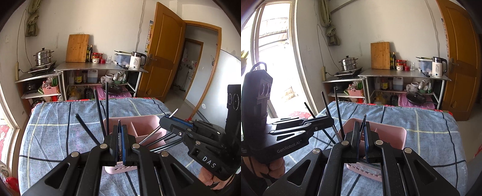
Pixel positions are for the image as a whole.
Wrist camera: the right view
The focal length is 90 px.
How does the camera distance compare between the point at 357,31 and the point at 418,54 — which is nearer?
the point at 418,54

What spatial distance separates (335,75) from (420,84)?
1250 millimetres

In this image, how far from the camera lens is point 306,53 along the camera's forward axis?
102.6 centimetres

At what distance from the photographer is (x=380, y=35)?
1.160 meters

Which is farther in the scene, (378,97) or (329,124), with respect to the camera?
(378,97)

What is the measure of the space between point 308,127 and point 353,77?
3.814 feet

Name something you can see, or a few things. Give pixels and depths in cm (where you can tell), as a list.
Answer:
- pink divided utensil holder (391, 132): 19.5 cm
- cloth-covered table (429, 135): 26.9 cm
- thin metal utensil (364, 120)
- window (271, 60)

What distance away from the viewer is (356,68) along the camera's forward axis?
1.354 m

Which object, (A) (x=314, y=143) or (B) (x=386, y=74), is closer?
(A) (x=314, y=143)

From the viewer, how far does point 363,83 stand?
1.166 meters

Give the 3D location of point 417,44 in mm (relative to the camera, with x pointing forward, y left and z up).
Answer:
(995, -839, 836)

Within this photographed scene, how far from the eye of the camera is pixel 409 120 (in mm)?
369

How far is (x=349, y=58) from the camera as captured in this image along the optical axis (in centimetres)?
123.5

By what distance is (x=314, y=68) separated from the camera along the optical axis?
121.0cm

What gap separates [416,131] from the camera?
311mm

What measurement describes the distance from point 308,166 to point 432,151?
13.56 inches

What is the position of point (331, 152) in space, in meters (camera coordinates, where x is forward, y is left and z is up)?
(0.064, 0.024, -0.042)

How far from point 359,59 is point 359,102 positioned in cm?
73.2
